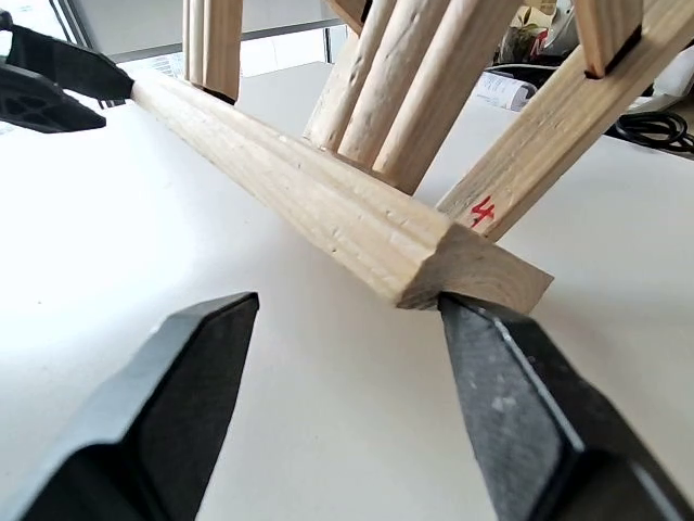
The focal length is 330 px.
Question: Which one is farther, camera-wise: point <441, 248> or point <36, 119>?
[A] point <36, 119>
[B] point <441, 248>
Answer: A

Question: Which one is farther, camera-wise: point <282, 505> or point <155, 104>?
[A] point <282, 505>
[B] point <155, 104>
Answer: B

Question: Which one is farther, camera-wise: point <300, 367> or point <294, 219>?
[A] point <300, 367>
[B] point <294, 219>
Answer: A

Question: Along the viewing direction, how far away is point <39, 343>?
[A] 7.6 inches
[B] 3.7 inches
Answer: A

